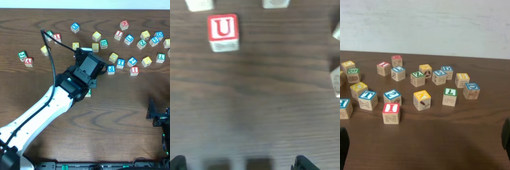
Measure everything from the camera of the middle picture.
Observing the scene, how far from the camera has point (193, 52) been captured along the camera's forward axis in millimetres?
260

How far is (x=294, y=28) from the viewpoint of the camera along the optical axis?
275 mm

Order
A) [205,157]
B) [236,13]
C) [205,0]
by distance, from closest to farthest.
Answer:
1. [205,157]
2. [205,0]
3. [236,13]

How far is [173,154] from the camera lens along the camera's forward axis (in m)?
0.233

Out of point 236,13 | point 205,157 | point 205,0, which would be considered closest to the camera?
point 205,157

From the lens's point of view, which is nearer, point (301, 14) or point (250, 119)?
point (250, 119)

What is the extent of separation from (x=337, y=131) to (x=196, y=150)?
6.04 inches

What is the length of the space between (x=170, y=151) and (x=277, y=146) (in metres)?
0.115

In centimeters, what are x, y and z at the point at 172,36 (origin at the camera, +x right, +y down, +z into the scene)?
(-9.9, -5.8, 26.3)

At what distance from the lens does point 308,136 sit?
24.7 centimetres

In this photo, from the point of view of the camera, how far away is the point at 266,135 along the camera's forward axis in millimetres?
244

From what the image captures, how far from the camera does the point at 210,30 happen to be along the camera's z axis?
9.29 inches

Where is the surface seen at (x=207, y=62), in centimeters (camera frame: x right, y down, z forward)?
(-5.5, -2.6, 25.9)

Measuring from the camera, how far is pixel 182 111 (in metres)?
0.244

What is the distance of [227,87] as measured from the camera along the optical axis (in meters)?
0.253

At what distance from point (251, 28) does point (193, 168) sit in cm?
17.1

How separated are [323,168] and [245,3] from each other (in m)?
0.209

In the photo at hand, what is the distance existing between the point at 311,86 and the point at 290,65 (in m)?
0.034

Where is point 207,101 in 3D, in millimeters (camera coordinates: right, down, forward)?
(-53, 19, 248)

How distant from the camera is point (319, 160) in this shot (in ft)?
0.794

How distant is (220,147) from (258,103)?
0.207 feet

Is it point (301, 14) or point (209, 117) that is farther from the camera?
point (301, 14)

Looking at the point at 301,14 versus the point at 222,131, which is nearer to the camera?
the point at 222,131
